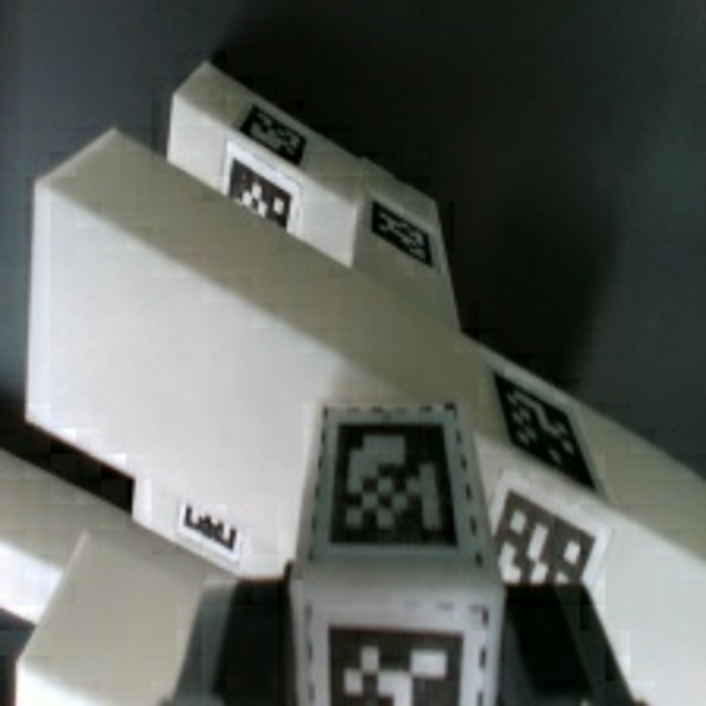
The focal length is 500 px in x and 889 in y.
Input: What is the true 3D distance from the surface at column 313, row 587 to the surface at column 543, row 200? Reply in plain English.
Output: 15.6 cm
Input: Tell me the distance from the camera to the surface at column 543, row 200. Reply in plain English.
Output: The depth is 19.3 cm.
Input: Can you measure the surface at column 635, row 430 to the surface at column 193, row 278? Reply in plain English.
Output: My estimate is 19.1 cm.
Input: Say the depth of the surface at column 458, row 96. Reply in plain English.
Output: Somewhere near 18.7 cm.
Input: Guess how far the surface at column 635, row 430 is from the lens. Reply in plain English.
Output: Roughly 21.3 cm from the viewpoint.
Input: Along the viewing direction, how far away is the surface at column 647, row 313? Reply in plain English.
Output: The surface at column 647, row 313 sits about 20.0 cm away.
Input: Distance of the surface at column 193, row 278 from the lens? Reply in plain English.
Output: The surface at column 193, row 278 sits about 9.9 cm away.
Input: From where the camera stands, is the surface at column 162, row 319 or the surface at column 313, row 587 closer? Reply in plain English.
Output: That's the surface at column 313, row 587.
